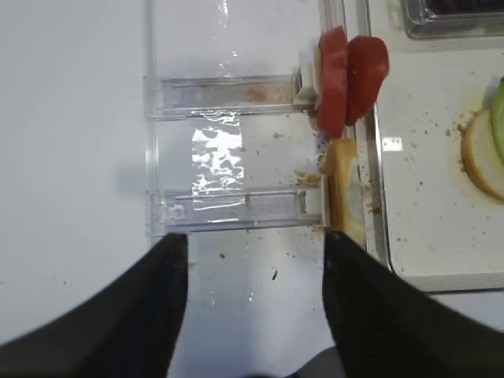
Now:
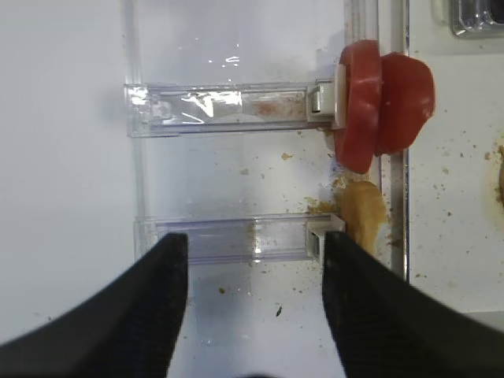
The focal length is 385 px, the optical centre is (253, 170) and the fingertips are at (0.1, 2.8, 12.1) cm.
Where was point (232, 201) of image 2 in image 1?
[232, 174]
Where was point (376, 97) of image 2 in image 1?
[344, 67]
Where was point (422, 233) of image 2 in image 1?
[399, 201]
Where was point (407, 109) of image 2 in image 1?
[368, 74]
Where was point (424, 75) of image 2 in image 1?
[380, 47]
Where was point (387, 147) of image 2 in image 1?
[357, 110]
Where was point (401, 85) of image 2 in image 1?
[363, 57]
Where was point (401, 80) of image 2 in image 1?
[362, 53]
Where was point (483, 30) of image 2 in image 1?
[427, 22]
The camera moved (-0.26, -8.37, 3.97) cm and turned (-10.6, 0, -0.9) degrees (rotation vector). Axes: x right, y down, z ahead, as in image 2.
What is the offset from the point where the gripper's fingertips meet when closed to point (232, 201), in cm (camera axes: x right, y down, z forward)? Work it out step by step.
In image 1: (232, 174)
Lens distortion: small
Corrected for the turn = (232, 174) rotated by (10.6, 0, 0.9) degrees = (232, 102)
Disparity in y = 102 − 201 = -99 px
Pixels from centre = 102 − 170 = -68 px
Depth = (focal length × move down − pixels from centre × move ahead) ÷ disparity = (385 × (-8.37) − (-68) × 3.97) ÷ (-99) = (-3222.45 − (-269.96)) ÷ (-99) = -2952.49 ÷ (-99) = 29.8 cm
Right of the camera = (x − centre x) × depth ÷ focal length = (232 − 253) × 29.8 ÷ 385 = -1.6 cm
Down from the camera = (y − centre y) × depth ÷ focal length = (201 − 170) × 29.8 ÷ 385 = 2.4 cm
From the fingertips = (right, down, depth) − fingertips = (-1.6, 2.4, 29.8) − (0.1, 2.8, 12.1) = (-1.7, -0.4, 17.7) cm
Between the fingers? no
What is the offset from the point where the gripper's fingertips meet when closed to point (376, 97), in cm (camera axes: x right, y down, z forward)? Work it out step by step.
In image 1: (344, 67)
Lens distortion: small
Corrected for the turn = (344, 67) rotated by (10.6, 0, 0.9) degrees = (353, -13)
Disparity in y = -13 − 97 = -110 px
Pixels from centre = -13 − 170 = -183 px
Depth = (focal length × move down − pixels from centre × move ahead) ÷ disparity = (385 × (-8.37) − (-183) × 3.97) ÷ (-110) = (-3222.45 − (-726.51)) ÷ (-110) = -2495.94 ÷ (-110) = 22.7 cm
Right of the camera = (x − centre x) × depth ÷ focal length = (376 − 253) × 22.7 ÷ 385 = 7.3 cm
Down from the camera = (y − centre y) × depth ÷ focal length = (97 − 170) × 22.7 ÷ 385 = -4.3 cm
From the fingertips = (right, down, depth) − fingertips = (7.3, -4.3, 22.7) − (0.1, 2.8, 12.1) = (7.2, -7.1, 10.6) cm
Between the fingers? no
